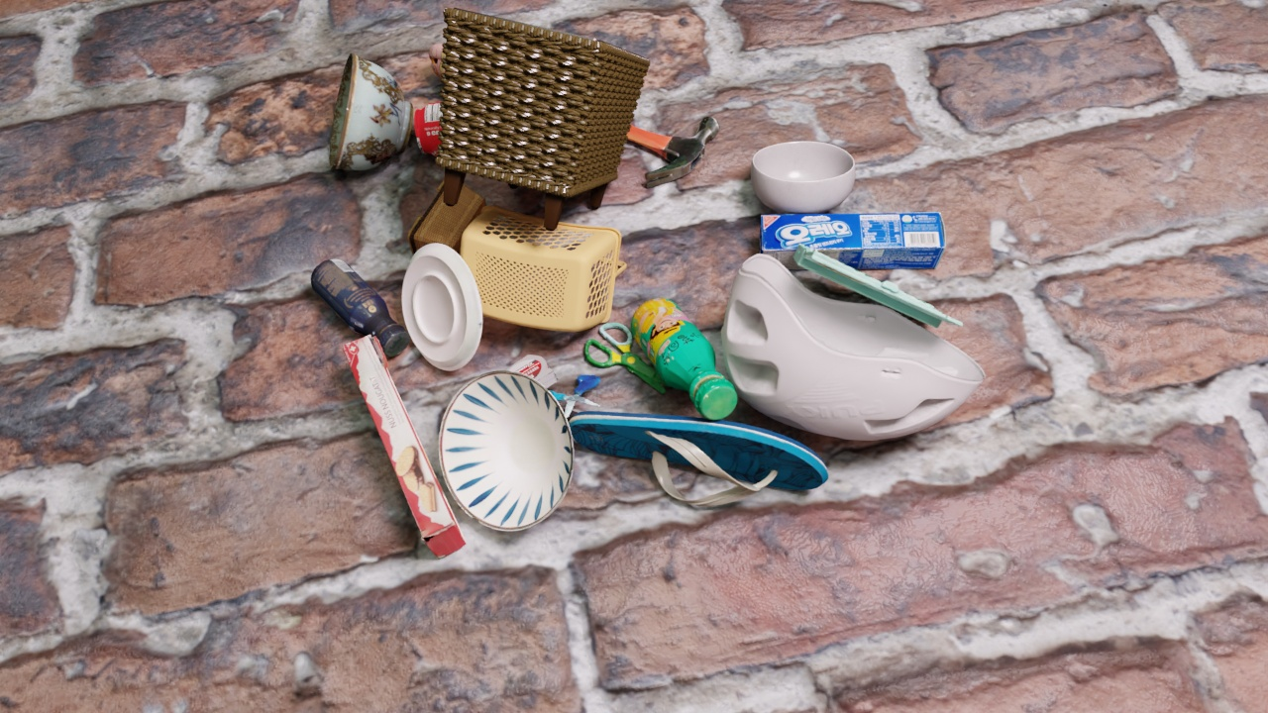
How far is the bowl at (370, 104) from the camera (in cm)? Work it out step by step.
Opposite edges: (354, 53), (354, 170)
True span across the view ≈ 16.4 cm
Apparent span = 170 - 53 = 117 px
Focal length ≈ 910 px
Distance from the camera = focal length · true span / apparent span = 910 · 16.4 / 117 = 127.6 cm
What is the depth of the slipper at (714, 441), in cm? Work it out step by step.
Opposite edges: (570, 418), (827, 470)
True span across the view ≈ 28.8 cm
Apparent span = √((827 - 570)² + (470 - 418)²) = 262 px
Distance from the camera = focal length · true span / apparent span = 910 · 28.8 / 262 = 100.0 cm
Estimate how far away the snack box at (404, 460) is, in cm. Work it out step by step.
Opposite edges: (357, 339), (449, 553)
True span across the view ≈ 27.1 cm
Apparent span = √((449 - 357)² + (553 - 339)²) = 233 px
Distance from the camera = focal length · true span / apparent span = 910 · 27.1 / 233 = 105.8 cm
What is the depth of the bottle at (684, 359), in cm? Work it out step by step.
Opposite edges: (644, 302), (724, 418)
True span across the view ≈ 16.0 cm
Apparent span = √((724 - 644)² + (418 - 302)²) = 141 px
Distance from the camera = focal length · true span / apparent span = 910 · 16.0 / 141 = 103.3 cm
